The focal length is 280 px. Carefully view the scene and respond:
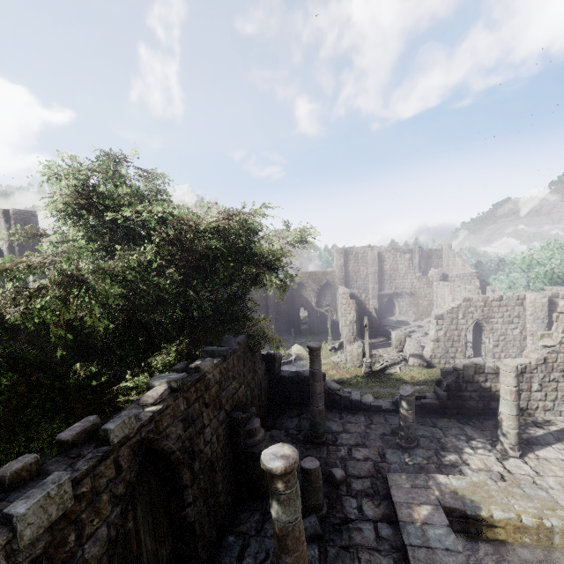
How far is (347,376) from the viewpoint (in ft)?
74.9

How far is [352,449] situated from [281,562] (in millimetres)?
7279

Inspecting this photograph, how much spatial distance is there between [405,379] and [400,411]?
12.1m

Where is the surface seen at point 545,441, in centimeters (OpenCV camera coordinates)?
(1000, 605, 1072)

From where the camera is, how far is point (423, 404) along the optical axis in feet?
43.0

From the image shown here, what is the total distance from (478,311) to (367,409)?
1597cm

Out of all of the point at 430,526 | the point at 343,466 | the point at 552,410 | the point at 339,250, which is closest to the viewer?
the point at 430,526

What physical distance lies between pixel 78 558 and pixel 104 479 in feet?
2.68

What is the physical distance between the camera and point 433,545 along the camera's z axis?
6.68m

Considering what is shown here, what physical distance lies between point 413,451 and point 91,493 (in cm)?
1068

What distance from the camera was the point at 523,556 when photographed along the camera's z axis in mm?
6961

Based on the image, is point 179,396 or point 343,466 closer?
point 179,396

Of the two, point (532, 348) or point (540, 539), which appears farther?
point (532, 348)

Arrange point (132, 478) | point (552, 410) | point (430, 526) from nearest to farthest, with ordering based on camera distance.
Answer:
point (132, 478) < point (430, 526) < point (552, 410)

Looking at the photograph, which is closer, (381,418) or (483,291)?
(381,418)

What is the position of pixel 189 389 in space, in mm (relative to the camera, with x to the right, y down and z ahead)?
(-2147, 2472, 6512)

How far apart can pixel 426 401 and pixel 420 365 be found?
11765 mm

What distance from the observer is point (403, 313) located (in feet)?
142

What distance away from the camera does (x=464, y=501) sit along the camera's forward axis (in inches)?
311

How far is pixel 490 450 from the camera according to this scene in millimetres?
10406

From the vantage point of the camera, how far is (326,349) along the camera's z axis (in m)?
31.9

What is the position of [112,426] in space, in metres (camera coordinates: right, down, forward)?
(-2.61, 2.22, 4.34)

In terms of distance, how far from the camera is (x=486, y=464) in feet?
31.9
